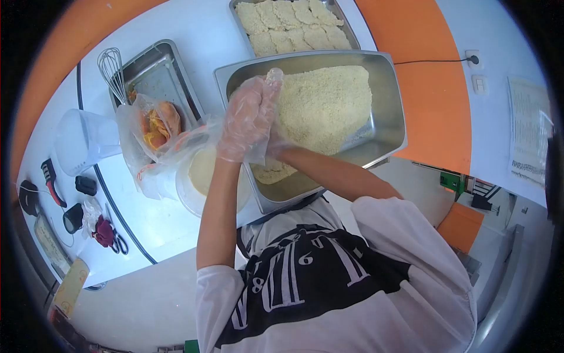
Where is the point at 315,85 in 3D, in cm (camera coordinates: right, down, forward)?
(8.6, -26.4, 46.2)

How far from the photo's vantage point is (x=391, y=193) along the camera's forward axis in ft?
0.908

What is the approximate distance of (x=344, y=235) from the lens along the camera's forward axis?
34.2 cm

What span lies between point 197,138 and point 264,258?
0.971 feet

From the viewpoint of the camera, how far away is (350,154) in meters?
0.567

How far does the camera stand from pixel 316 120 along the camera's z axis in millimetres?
469

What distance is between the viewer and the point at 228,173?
283mm

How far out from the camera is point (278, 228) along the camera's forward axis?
0.483 meters

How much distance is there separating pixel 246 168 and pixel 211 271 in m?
0.209

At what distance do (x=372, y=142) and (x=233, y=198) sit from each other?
564 mm

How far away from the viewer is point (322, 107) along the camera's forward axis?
0.461 metres

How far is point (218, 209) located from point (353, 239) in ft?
0.822

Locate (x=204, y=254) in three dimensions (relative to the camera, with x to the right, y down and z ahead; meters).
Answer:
(-0.145, 0.136, 0.277)

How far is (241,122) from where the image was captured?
0.896 ft

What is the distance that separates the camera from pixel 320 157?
0.342 metres

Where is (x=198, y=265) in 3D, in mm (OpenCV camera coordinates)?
(-161, 162, 278)
